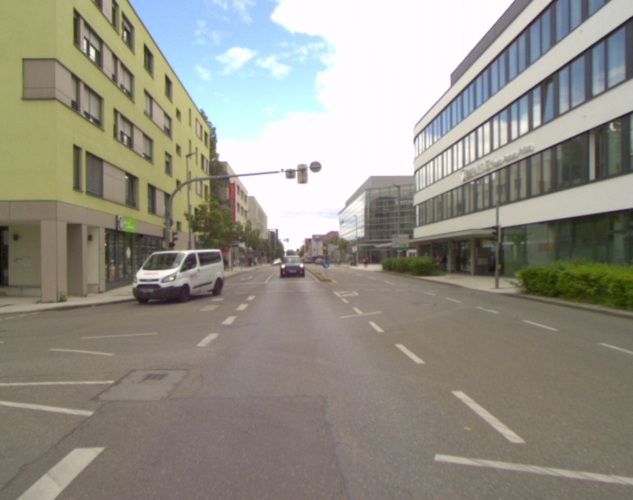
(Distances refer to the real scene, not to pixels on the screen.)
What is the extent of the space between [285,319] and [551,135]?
19.7m

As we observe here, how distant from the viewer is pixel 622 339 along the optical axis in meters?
9.92

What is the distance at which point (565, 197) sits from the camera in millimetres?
24781

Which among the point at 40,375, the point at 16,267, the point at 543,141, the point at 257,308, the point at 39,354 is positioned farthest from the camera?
the point at 543,141

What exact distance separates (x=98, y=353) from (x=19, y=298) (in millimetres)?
14156

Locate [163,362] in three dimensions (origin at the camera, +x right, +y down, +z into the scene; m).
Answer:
(-2.54, 1.86, 7.89)

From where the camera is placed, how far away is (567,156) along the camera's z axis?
27.1 meters

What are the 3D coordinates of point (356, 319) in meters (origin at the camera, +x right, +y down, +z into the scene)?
(0.97, 1.77, 12.50)

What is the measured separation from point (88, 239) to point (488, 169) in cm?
2550

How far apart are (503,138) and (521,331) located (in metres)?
27.7

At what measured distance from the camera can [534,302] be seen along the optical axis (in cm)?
1835

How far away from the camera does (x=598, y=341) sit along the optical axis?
378 inches

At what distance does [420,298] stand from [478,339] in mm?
8442

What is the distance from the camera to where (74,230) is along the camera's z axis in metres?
20.7

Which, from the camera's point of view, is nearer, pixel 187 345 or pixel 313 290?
pixel 187 345

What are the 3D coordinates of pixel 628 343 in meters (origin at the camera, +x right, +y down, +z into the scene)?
(5.68, 1.72, 9.41)

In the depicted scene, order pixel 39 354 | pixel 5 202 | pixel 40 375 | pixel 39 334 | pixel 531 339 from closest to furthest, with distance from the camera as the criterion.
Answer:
pixel 40 375 < pixel 39 354 < pixel 531 339 < pixel 39 334 < pixel 5 202

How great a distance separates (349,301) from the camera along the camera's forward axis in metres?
16.7

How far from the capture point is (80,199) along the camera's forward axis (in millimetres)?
20467

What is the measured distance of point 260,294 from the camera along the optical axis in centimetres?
2129

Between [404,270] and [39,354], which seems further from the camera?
[404,270]

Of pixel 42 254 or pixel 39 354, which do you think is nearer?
pixel 39 354

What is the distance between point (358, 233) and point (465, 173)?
40.5 m
